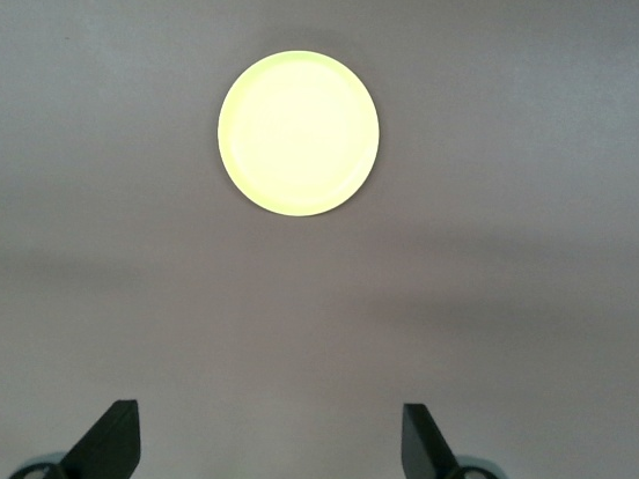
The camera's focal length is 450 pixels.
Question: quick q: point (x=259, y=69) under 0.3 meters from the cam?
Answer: Nope

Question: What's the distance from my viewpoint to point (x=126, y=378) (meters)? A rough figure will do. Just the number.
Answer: 0.61

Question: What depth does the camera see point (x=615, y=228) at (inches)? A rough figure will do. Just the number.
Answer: 22

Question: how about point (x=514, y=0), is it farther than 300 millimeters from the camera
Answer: Yep

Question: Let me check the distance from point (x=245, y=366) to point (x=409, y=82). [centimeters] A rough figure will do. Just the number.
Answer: 42

